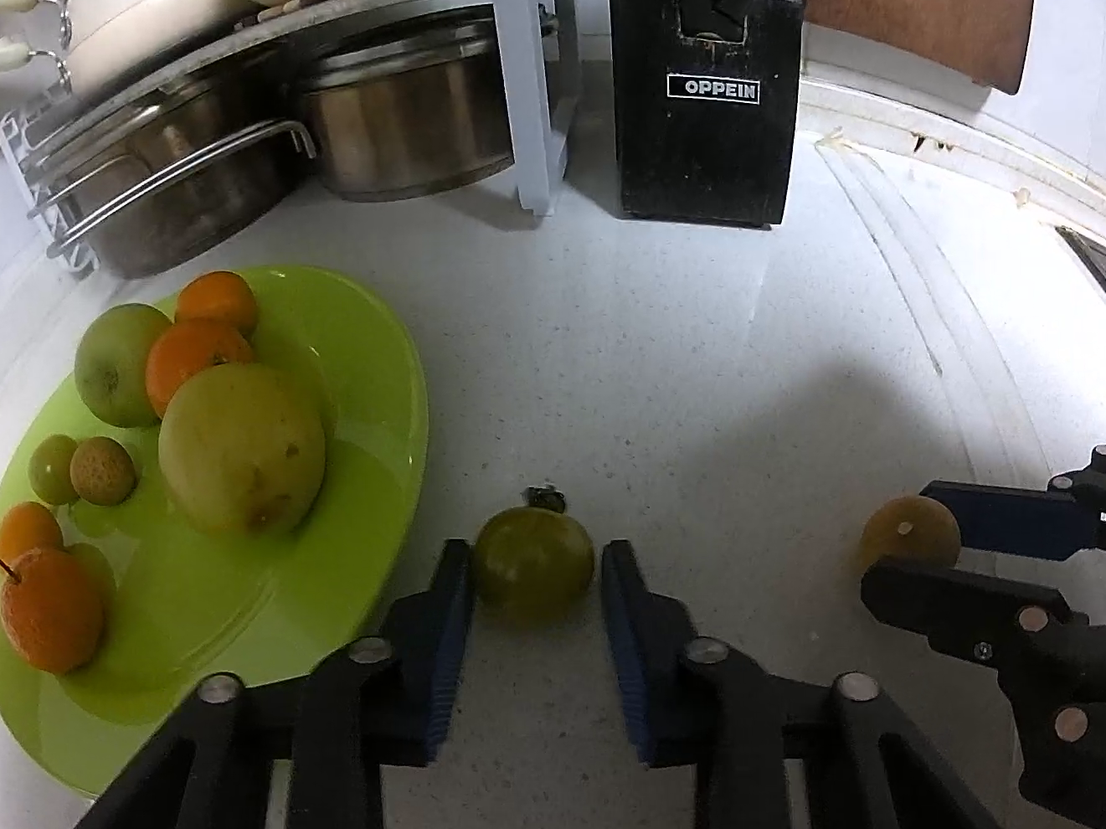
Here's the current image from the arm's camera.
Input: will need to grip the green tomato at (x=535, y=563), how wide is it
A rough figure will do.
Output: 27 millimeters
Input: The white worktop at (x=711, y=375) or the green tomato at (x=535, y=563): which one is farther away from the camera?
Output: the white worktop
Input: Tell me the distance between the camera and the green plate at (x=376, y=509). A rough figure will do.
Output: 124 millimeters
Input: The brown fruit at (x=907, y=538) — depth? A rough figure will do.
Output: 99 millimeters
